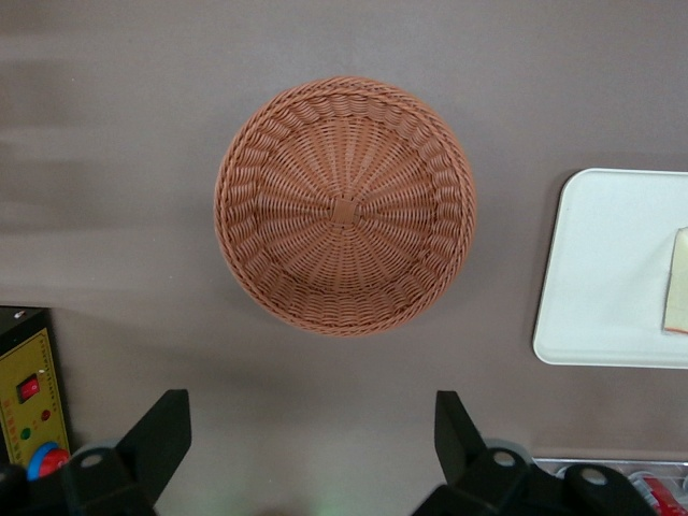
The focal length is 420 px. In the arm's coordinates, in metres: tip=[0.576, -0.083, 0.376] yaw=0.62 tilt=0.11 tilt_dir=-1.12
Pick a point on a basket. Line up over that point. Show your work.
Basket: pixel (344, 204)
Where the gripper would land: (340, 226)
Error right in the image ≈ 0.005 m
Error up in the image ≈ 0.027 m
Image right, in the arm's axes = (cos(yaw), sin(yaw)) = (cos(0.62), sin(0.62)) = (0.814, 0.581)
Image up, in the arm's axes = (-sin(yaw), cos(yaw)) = (-0.581, 0.814)
Move = error right × image right + error up × image up = 0.005 × (0.814, 0.581) + 0.027 × (-0.581, 0.814) = (-0.012, 0.025) m
New position = tip + move = (0.576, -0.083) + (-0.012, 0.025) = (0.564, -0.058) m
Length of the move = √((-0.012)² + 0.025²) = 0.028 m
Lined up to begin with (within 0.02 m)? 0.028 ≥ 0.02, so no
